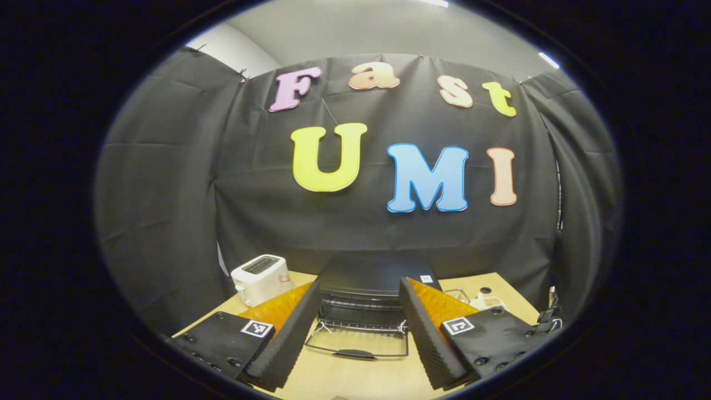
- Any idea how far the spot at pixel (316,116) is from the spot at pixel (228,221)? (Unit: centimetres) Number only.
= 81.1
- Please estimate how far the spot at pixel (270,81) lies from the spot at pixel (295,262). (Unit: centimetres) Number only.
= 115.8
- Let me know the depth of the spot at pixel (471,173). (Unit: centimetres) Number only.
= 63.6
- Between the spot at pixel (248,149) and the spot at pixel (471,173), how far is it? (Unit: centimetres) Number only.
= 106.8
